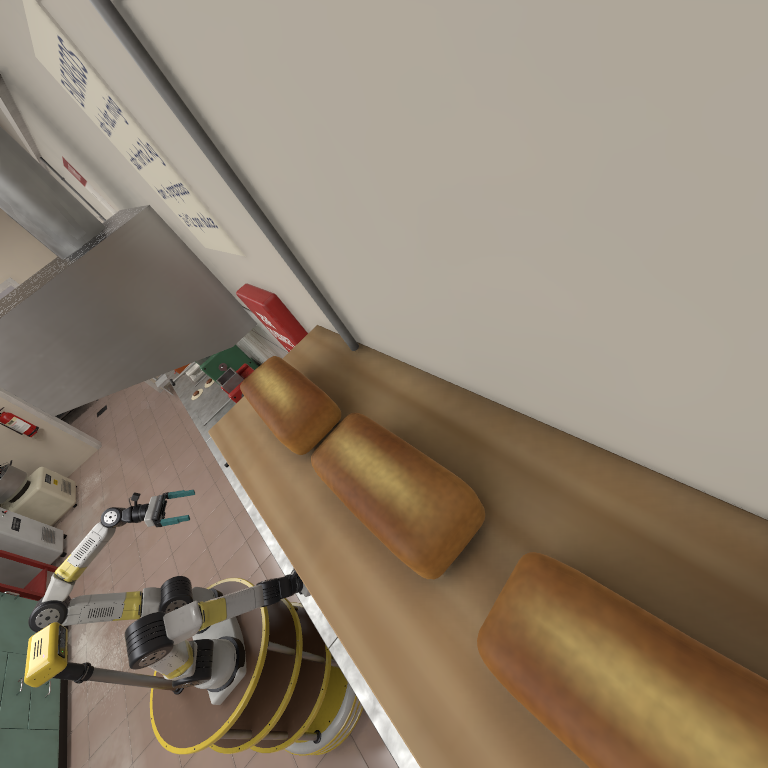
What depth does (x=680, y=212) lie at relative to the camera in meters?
0.15

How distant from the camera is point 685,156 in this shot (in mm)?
140

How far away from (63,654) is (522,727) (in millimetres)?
1504

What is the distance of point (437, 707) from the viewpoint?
276mm

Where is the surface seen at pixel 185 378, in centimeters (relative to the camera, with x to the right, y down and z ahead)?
(-180.5, -5.0, 343.0)

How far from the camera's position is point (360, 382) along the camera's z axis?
55.7 centimetres

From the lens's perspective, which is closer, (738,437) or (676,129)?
(676,129)

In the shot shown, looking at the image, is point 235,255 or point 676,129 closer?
point 676,129

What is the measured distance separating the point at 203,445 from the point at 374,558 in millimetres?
4397

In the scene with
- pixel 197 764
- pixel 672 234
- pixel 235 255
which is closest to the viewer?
pixel 672 234

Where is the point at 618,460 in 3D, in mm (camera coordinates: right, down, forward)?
(202, 66, 326)

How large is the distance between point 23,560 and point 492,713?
507.2 centimetres

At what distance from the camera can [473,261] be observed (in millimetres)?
268

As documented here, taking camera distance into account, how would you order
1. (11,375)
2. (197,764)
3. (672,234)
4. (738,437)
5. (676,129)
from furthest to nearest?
(197,764), (11,375), (738,437), (672,234), (676,129)

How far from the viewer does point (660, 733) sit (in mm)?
176

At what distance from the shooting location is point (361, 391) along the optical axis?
0.54 m

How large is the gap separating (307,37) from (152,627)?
1.30 metres

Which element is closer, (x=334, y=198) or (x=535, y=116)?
(x=535, y=116)

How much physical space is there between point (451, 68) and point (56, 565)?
5.70m

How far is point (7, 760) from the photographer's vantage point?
7.379 feet

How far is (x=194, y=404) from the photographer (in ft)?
9.92

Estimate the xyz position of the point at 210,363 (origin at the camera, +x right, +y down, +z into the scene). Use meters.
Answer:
(-1.192, -0.141, 2.591)

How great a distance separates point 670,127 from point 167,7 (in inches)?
14.60
